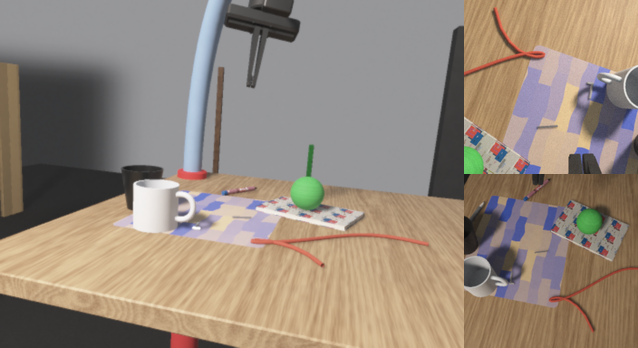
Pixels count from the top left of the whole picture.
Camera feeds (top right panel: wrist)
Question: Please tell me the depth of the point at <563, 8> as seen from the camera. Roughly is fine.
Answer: 0.40 meters.

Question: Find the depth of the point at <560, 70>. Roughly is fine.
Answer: 0.39 meters.

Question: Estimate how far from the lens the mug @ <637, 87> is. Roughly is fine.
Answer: 0.40 meters.

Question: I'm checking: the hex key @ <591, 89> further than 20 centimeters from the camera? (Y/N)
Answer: Y.

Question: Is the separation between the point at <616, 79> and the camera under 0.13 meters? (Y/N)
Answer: N.

